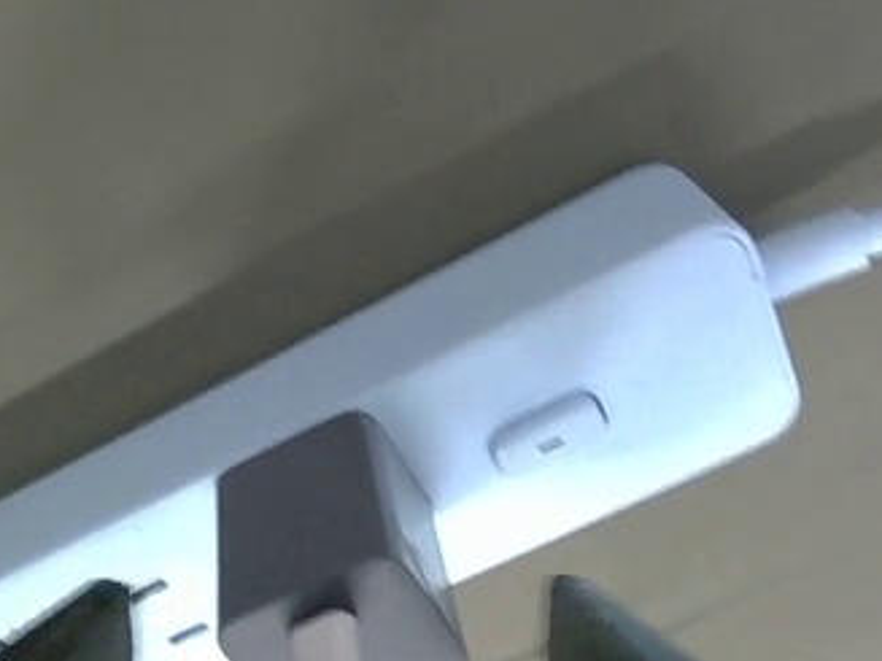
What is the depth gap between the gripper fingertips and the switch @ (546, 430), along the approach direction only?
2.9 cm
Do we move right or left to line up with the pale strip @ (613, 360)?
right
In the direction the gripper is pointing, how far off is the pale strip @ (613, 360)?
3.2 cm
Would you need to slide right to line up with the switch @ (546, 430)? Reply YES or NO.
YES
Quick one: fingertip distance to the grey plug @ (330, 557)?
1.3 cm
